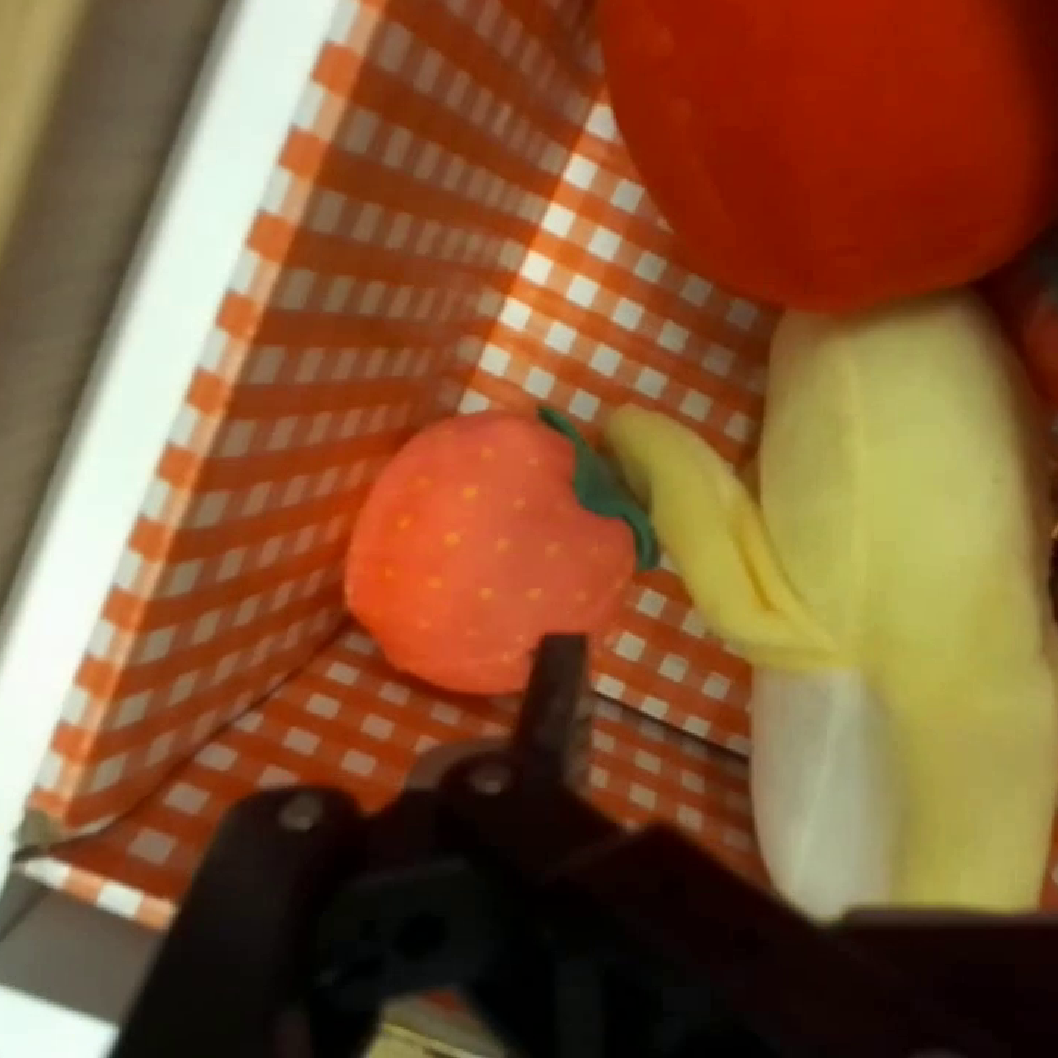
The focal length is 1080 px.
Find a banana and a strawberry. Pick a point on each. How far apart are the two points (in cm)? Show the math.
Banana: at (919, 601), depth ≈ 18.2 cm
Strawberry: at (487, 559), depth ≈ 18.8 cm
Difference in the image plane ≈ 7.4 cm
Depth difference = 18.8 - 18.2 = 0.6 cm
Straight-line distance = sqrt(difference in the image plane^2 + depth difference^2) = sqrt(7.4^2 + 0.6^2) = 7.4 cm
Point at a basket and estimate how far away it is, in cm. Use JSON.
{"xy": [281, 398], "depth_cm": 14.4}
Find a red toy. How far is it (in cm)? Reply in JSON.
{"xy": [847, 138], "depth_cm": 15.3}
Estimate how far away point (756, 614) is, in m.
0.194
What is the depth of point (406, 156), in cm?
14.5
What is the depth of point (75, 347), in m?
0.124
